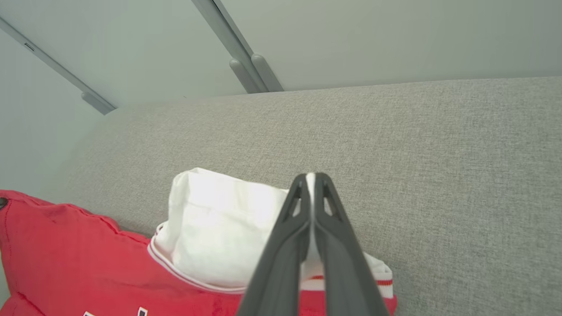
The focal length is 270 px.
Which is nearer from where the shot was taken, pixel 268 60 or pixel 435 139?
pixel 435 139

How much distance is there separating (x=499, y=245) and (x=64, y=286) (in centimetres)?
38.4

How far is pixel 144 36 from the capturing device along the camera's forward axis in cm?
72.6

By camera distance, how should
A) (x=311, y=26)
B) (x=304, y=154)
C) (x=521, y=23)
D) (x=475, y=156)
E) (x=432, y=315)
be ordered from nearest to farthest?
(x=432, y=315) → (x=475, y=156) → (x=304, y=154) → (x=521, y=23) → (x=311, y=26)

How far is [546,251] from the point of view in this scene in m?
0.14

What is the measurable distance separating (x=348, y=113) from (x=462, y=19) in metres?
0.32

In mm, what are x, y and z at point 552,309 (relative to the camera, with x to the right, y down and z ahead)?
(142, 80, 123)

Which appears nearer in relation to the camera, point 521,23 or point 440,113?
point 440,113

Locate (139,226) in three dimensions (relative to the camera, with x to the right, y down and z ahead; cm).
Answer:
(-15.5, 7.6, 30.8)

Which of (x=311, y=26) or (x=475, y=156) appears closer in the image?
(x=475, y=156)

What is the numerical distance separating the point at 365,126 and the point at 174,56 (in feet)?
2.23

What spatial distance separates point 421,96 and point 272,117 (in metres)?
0.17

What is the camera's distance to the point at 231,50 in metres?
0.66

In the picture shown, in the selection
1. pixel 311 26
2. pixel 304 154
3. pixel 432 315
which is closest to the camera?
pixel 432 315

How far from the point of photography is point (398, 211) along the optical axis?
0.19 m

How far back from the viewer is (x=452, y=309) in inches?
5.62

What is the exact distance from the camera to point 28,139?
1.02 m

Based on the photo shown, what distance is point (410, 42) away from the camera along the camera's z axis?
1.595ft

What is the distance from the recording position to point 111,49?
0.82m

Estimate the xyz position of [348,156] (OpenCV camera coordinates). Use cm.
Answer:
(6.1, -0.1, 23.6)

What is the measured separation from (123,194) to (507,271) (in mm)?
400

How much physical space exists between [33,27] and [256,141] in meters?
1.00

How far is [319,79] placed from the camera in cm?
67.1
